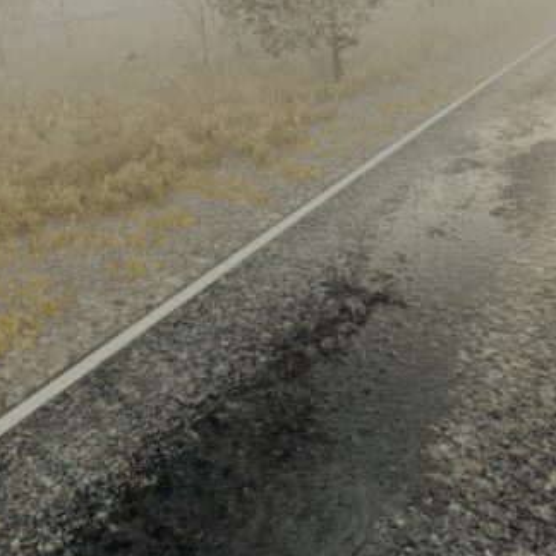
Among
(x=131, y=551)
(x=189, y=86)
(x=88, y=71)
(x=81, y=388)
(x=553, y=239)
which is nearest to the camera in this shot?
(x=131, y=551)

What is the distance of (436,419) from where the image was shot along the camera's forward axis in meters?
3.88

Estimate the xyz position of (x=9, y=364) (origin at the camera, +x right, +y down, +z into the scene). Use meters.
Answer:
(-2.38, 0.77, 4.57)

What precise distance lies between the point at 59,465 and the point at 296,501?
1.50 m

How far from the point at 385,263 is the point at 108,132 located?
24.4ft

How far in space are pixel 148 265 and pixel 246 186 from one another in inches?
108

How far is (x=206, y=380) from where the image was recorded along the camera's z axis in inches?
165

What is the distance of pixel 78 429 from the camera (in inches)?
146

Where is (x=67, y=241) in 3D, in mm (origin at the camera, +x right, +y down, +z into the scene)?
(-2684, -470, 6612)

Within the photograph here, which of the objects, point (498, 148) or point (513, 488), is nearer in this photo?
point (513, 488)

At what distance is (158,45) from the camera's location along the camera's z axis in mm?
22146

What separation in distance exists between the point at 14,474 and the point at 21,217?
4.46 m

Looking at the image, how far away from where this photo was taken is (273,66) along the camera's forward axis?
1500 cm

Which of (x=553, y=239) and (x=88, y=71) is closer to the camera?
(x=553, y=239)

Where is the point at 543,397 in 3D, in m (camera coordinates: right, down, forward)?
(1.69, 0.77, 4.10)

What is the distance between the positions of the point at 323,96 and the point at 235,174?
5480 millimetres

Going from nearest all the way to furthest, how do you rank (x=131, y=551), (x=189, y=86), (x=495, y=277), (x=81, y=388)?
(x=131, y=551)
(x=81, y=388)
(x=495, y=277)
(x=189, y=86)

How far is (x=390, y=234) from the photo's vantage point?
6.37 metres

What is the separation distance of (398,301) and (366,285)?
37 cm

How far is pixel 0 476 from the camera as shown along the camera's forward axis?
132 inches

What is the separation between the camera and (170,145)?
9052mm

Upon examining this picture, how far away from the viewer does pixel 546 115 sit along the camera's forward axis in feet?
34.3

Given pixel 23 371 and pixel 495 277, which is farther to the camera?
pixel 495 277
